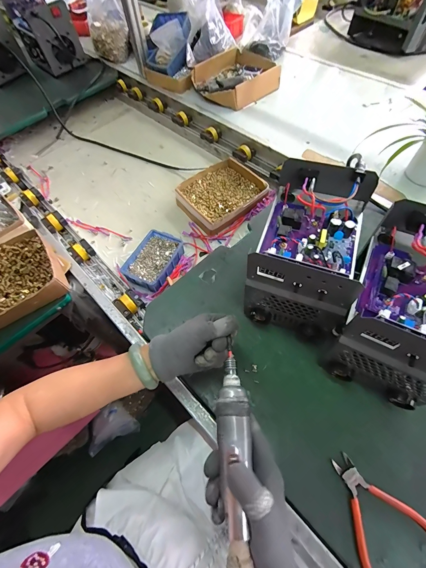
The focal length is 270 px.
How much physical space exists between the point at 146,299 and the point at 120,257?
0.173 meters

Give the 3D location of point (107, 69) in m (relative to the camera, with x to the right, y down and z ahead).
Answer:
(-0.427, -0.867, 1.086)

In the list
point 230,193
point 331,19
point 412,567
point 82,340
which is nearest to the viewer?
point 412,567

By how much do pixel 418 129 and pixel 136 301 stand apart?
74.2cm

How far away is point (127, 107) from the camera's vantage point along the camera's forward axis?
108.4cm

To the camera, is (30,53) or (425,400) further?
(30,53)

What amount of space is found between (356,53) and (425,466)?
1352 millimetres

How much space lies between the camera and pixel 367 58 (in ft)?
3.327

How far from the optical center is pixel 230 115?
0.871 m

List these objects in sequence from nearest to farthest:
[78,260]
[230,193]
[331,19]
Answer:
1. [78,260]
2. [230,193]
3. [331,19]

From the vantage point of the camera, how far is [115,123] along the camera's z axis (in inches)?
41.32

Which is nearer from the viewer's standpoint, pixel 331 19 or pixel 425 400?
pixel 425 400

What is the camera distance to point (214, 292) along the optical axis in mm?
557

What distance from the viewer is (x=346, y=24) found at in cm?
112.6

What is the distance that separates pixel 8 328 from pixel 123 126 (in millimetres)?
847

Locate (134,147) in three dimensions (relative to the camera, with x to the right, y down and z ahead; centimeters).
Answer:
(-28.1, -48.4, 95.7)

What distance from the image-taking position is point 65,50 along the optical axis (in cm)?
102.1

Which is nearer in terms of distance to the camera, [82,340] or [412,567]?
[412,567]

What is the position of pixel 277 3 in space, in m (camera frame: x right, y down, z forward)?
(0.234, -1.013, 0.972)

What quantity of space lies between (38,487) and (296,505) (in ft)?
3.408

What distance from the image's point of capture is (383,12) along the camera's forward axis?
0.988 m

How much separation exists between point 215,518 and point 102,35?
4.913 feet

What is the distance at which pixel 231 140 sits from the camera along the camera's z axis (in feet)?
2.889
